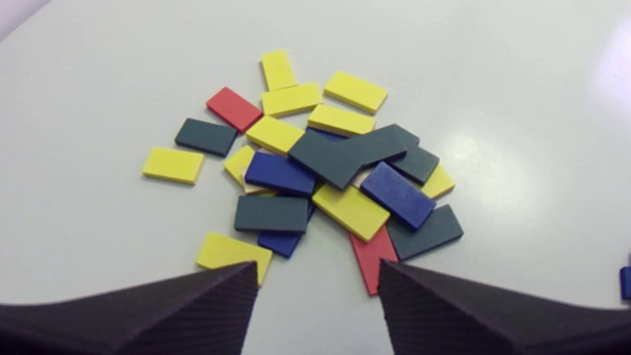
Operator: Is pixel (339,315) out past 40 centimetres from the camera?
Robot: no
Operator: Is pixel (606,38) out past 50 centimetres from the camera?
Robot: no
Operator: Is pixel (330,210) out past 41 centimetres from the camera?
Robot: no
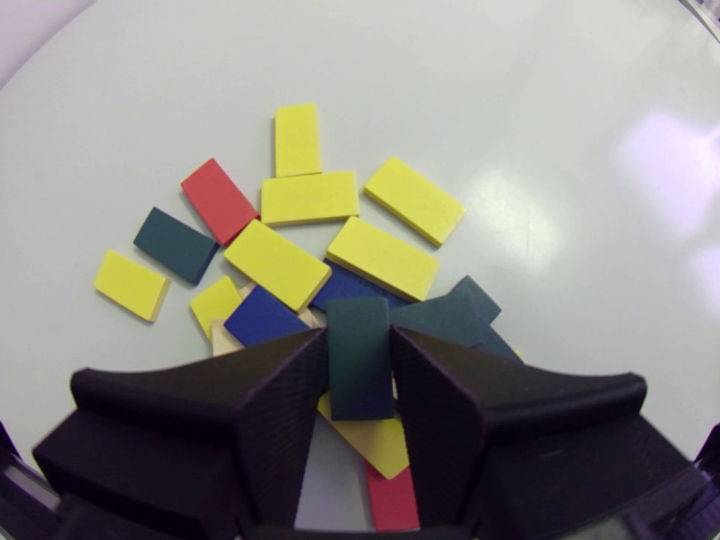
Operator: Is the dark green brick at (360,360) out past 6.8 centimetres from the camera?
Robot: yes
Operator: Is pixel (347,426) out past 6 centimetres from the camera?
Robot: yes
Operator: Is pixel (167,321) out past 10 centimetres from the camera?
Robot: yes
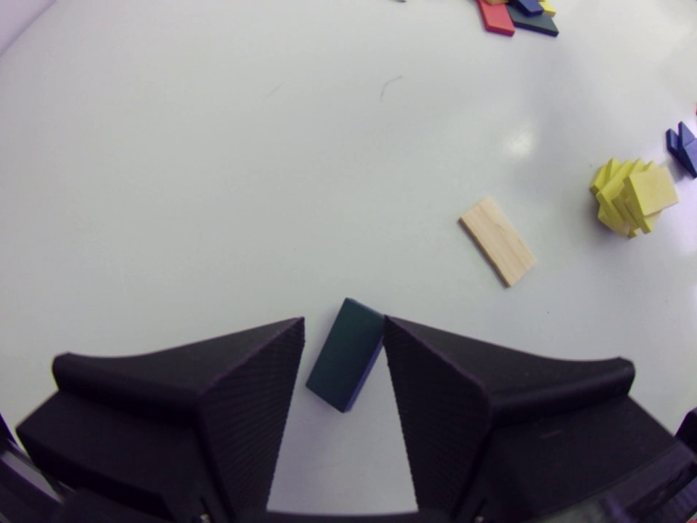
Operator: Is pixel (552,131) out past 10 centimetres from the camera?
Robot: yes
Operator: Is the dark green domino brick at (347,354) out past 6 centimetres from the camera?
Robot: yes
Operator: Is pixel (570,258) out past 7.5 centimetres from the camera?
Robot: yes
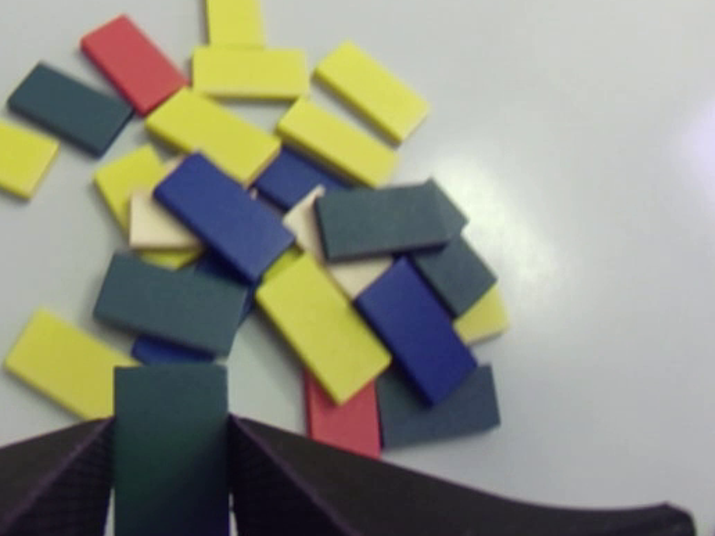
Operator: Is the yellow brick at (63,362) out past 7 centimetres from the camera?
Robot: yes
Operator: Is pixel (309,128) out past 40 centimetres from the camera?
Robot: no
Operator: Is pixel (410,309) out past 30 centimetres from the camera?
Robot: no
